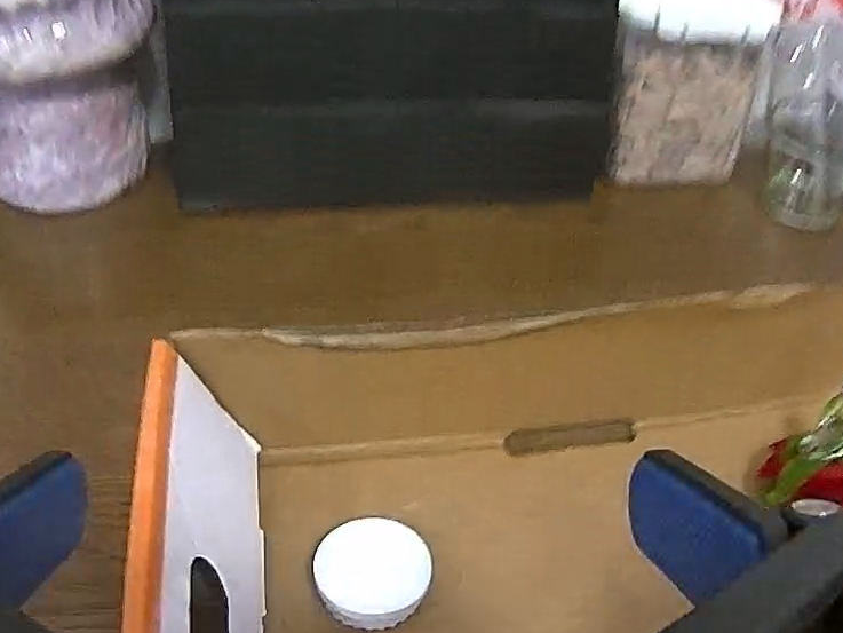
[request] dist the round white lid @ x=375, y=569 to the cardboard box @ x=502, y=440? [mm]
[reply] Just about 92 mm.
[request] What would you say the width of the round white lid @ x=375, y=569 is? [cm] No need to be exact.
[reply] 4 cm or so.
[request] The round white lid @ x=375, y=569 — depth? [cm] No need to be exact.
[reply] Approximately 28 cm.
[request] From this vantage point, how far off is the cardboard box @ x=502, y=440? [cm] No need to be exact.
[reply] Looks like 35 cm.
